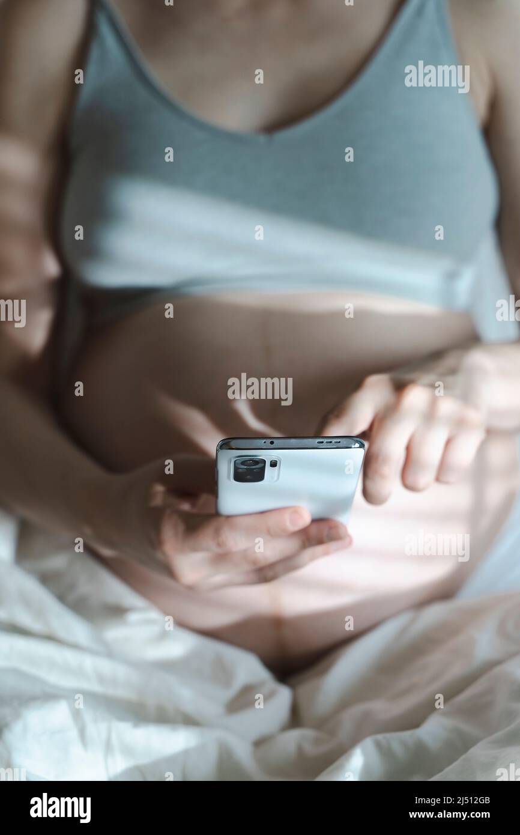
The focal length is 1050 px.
For the white smartphone and the surface at (304, 325), whose distance to the camera is larger?
Answer:
the surface at (304, 325)
From this vantage point, how far off is the surface at (32, 93)? In inches, please.
Answer:
28.7 inches
What's the depth of the surface at (366, 402) in this frame? In inches, please.
Answer:
23.1 inches
Give me the depth of the surface at (33, 152). In inches, please.
Answer:
28.9 inches
dist the surface at (304, 325) to the white smartphone at pixel (288, 474)? In inches, please.
Answer:
5.8 inches
